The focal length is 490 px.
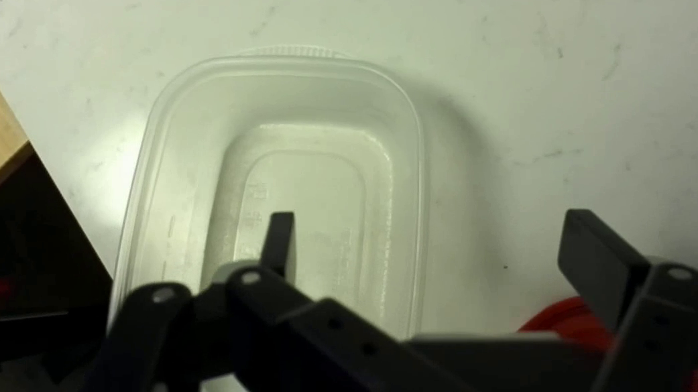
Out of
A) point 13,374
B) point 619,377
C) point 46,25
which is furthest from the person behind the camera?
point 13,374

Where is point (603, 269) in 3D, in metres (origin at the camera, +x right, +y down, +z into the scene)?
(0.071, 0.020, 0.139)

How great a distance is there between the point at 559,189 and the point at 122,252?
264mm

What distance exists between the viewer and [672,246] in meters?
0.26

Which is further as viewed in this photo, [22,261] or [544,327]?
[22,261]

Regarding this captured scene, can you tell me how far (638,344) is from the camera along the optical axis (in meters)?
0.09

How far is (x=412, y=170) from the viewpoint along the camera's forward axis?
292 millimetres

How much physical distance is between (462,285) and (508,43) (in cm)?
14.6

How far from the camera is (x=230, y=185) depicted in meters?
0.31

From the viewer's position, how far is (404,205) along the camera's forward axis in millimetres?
290

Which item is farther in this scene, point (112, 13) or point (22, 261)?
point (22, 261)

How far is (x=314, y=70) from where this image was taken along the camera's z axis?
0.30m

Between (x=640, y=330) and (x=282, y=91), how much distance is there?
0.25m

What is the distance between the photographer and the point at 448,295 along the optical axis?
0.912ft

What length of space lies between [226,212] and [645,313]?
248 mm

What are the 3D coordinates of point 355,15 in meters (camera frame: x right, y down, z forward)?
(0.004, -0.116, 0.312)

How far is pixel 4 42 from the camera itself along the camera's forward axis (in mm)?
351

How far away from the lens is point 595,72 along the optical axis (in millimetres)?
283

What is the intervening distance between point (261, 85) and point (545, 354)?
254 millimetres

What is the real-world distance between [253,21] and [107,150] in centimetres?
13.0

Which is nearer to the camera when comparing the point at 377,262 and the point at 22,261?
the point at 377,262

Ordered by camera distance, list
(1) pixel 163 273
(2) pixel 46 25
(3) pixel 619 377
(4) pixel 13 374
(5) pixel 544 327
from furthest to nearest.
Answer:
(4) pixel 13 374 → (2) pixel 46 25 → (1) pixel 163 273 → (5) pixel 544 327 → (3) pixel 619 377

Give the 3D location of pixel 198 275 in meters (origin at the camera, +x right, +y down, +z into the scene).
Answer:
(-0.092, 0.048, 0.301)
